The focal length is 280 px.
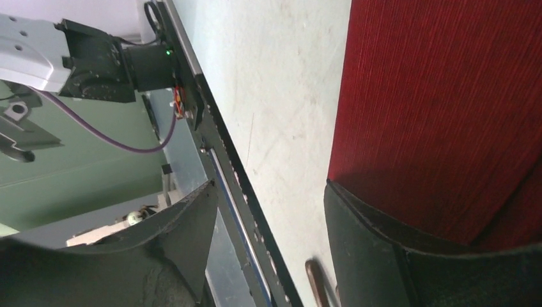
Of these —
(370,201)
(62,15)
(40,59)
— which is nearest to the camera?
(370,201)

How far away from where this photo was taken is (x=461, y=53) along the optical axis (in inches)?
3.45

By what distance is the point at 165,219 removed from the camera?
0.09 meters

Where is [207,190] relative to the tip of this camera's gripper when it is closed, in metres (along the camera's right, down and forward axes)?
(-0.029, 0.000, -0.022)

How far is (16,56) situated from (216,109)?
20.4 cm

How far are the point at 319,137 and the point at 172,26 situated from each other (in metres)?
0.31

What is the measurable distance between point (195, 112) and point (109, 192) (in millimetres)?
1496

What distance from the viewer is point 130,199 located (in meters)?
1.74

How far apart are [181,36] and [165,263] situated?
355 mm

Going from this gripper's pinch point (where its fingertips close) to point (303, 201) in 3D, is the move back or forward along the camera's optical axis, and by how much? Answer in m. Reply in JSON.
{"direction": "forward", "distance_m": 0.057}

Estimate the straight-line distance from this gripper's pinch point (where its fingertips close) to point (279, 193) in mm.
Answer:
90

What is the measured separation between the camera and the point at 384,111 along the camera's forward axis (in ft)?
0.39

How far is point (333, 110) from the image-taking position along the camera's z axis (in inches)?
6.04

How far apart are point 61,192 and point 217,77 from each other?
1.55 metres

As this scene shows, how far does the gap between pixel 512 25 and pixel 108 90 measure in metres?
0.39

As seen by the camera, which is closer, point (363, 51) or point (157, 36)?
point (363, 51)

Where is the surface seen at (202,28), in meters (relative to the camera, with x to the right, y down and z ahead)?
(-0.077, -0.136, 0.298)

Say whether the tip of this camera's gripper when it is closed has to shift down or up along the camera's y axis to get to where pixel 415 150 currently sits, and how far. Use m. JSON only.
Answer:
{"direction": "up", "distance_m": 0.018}

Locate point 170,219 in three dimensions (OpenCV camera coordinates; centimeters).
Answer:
(-3.4, 2.2, 9.1)

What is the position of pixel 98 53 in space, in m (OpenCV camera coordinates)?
(-0.212, -0.122, 0.331)

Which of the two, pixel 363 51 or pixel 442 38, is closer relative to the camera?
pixel 442 38

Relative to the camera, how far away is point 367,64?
12.0 centimetres

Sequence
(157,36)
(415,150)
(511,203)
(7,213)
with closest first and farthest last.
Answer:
(511,203), (415,150), (157,36), (7,213)

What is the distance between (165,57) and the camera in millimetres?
383

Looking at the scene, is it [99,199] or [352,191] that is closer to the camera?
[352,191]

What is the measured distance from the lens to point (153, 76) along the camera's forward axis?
38.0cm

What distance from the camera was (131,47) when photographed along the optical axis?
14.87 inches
